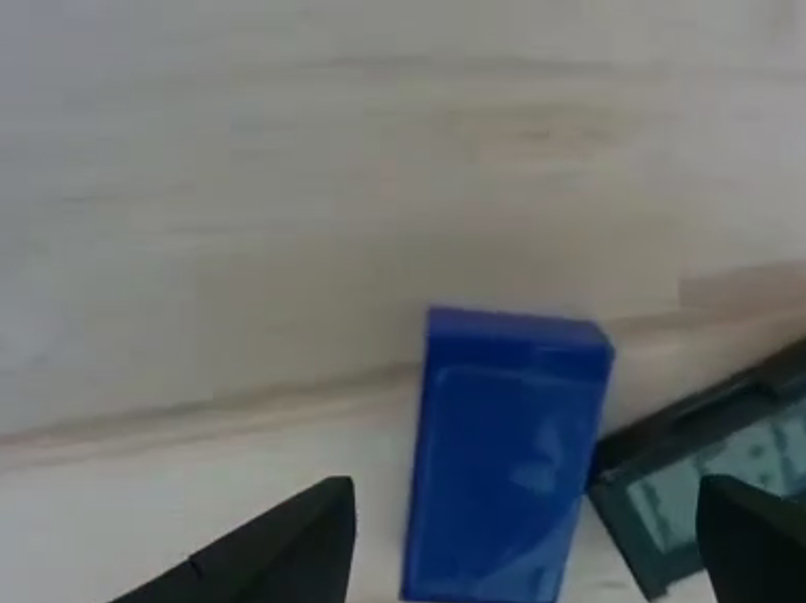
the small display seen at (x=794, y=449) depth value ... 13.2 centimetres.
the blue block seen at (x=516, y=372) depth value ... 11.8 centimetres.
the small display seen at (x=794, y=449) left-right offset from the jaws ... 5.3 centimetres to the right.
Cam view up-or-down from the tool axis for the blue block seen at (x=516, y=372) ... Up.
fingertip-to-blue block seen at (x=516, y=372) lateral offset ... 0.2 centimetres to the left.
